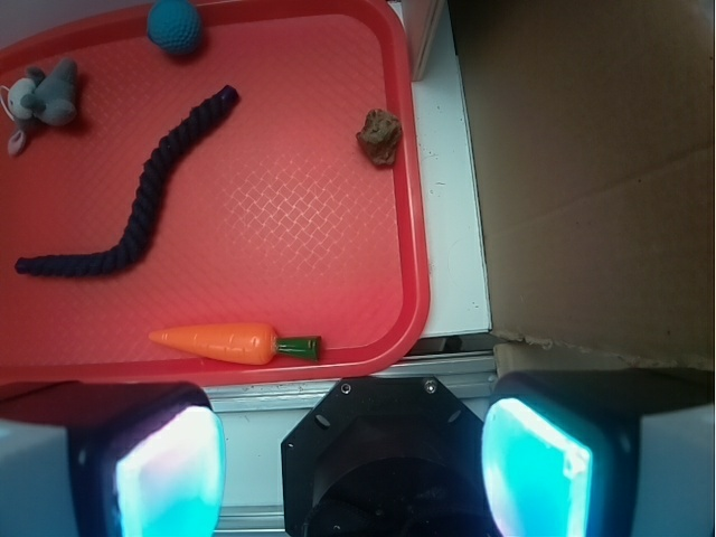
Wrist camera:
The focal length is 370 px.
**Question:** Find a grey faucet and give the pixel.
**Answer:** grey faucet not found

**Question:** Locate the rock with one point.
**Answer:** (380, 134)

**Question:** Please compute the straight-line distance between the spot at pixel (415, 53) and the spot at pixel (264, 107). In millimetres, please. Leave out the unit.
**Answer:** 122

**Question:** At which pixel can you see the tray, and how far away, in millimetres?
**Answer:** (407, 169), 268 mm

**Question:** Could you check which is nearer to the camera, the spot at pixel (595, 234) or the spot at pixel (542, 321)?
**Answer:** spot at pixel (595, 234)

